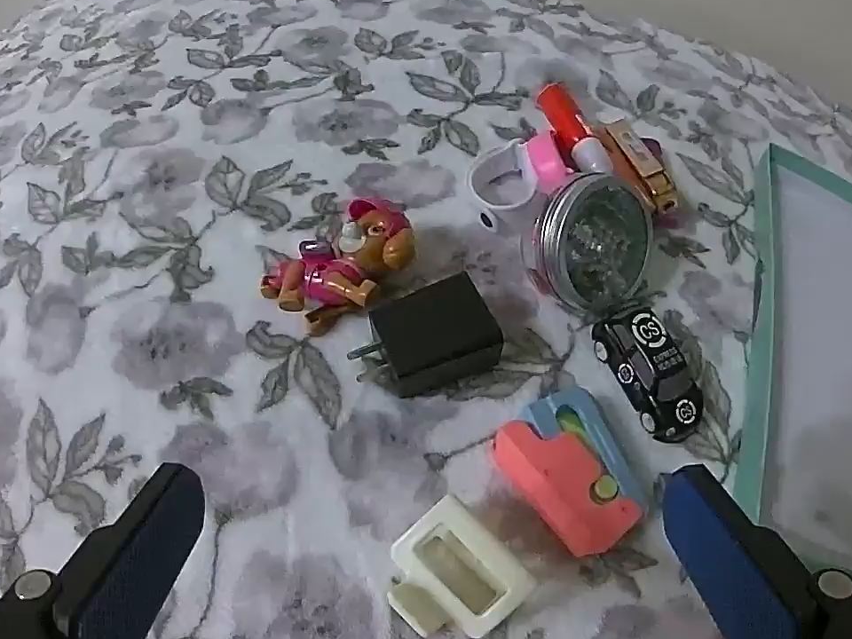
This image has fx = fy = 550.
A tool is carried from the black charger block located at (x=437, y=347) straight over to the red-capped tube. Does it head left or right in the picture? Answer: right
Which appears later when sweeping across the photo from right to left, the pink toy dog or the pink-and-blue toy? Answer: the pink toy dog
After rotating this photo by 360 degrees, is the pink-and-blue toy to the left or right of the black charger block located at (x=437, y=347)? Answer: right
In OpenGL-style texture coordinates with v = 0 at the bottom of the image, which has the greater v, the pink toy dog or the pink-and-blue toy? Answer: the pink toy dog
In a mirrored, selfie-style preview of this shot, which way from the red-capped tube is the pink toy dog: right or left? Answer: right
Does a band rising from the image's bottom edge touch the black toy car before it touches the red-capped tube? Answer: yes
